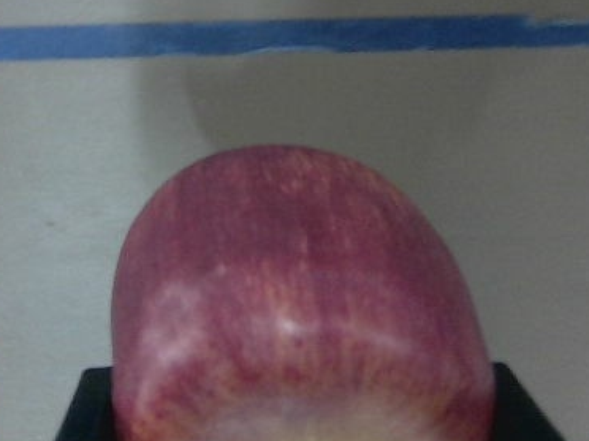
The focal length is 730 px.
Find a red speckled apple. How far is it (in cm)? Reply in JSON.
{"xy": [303, 365], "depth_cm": 11.0}
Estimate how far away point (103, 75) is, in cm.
19.8
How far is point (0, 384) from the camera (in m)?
0.229
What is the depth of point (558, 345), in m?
0.228
